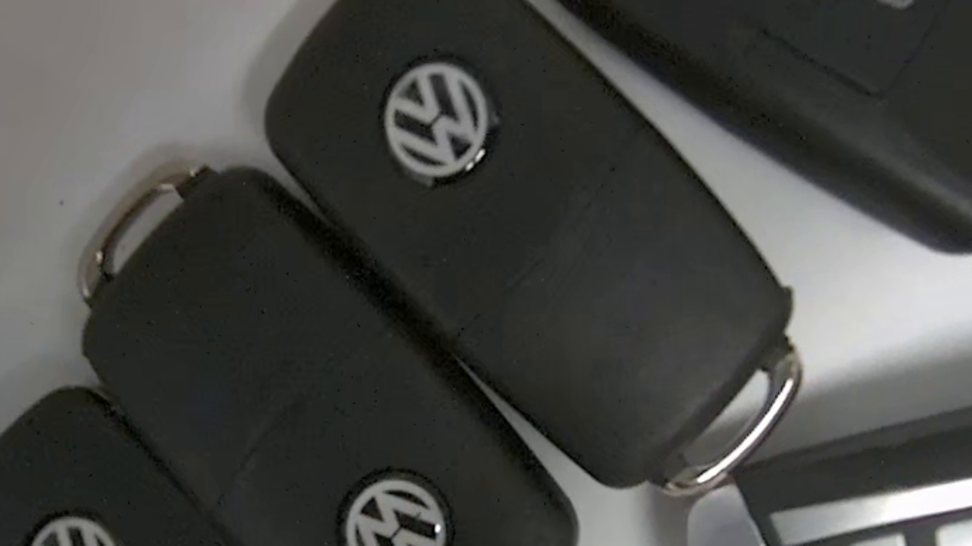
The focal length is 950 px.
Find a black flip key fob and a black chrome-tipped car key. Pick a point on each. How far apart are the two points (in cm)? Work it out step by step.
Black flip key fob: at (293, 401), depth ≈ 11.2 cm
Black chrome-tipped car key: at (462, 142), depth ≈ 10.7 cm
Difference across the image ≈ 3.4 cm
Depth difference = 11.2 - 10.7 = 0.5 cm
Straight-line distance = √(difference across the image² + depth difference²) = √(3.4² + 0.5²) = 3.4 cm
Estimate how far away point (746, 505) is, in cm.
11.5
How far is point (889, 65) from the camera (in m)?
0.101
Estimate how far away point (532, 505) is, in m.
0.113
